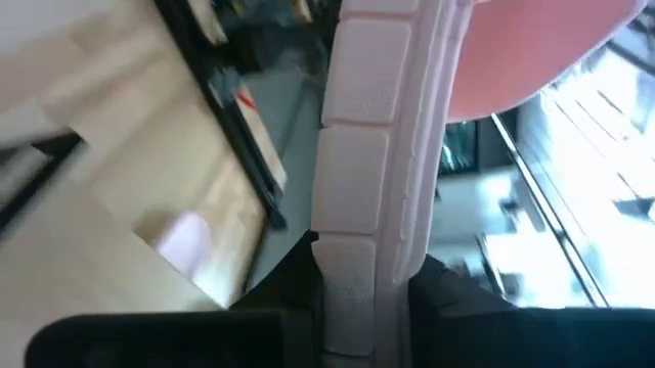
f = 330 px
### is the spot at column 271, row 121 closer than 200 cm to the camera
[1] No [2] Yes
1

